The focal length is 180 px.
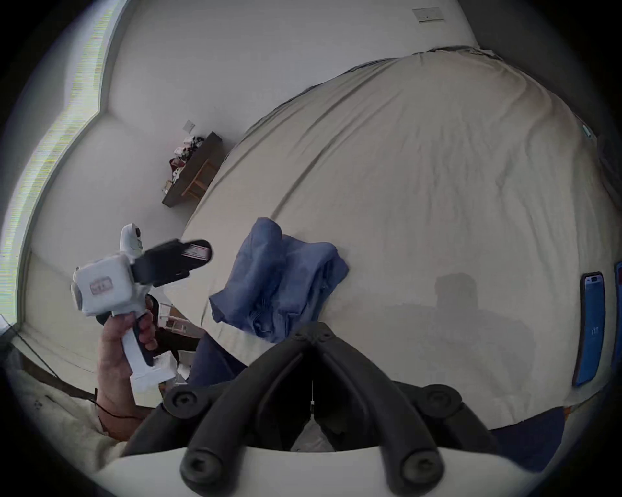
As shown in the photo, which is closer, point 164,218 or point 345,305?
point 345,305

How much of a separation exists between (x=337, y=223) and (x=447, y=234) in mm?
182

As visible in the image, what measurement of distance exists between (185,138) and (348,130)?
2041 millimetres

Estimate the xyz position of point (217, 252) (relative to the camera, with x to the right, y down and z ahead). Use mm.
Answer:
(-301, 10, 549)

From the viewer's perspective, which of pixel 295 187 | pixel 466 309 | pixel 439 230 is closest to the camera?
pixel 466 309

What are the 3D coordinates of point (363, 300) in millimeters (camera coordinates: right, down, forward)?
(70, 69, 233)

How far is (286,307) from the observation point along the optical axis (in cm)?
24.7

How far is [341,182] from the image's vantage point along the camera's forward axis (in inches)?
14.10

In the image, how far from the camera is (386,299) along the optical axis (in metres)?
0.216

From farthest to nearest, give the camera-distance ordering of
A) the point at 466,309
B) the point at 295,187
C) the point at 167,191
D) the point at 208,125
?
1. the point at 167,191
2. the point at 208,125
3. the point at 295,187
4. the point at 466,309

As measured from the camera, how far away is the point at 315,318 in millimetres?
252

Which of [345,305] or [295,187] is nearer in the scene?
[345,305]

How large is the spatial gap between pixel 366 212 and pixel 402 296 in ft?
0.489

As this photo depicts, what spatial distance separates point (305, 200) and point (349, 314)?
0.858 feet

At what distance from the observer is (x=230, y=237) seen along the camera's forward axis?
1.763ft

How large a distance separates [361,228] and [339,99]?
2.205 feet

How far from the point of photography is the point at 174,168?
1356 millimetres

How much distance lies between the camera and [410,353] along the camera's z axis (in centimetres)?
16.9

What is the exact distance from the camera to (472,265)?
0.546 ft

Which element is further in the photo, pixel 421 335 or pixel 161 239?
pixel 161 239

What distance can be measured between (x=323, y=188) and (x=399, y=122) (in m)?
0.256

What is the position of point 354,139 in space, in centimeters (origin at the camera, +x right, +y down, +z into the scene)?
(10.9, -27.6, 40.4)

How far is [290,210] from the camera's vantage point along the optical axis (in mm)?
411
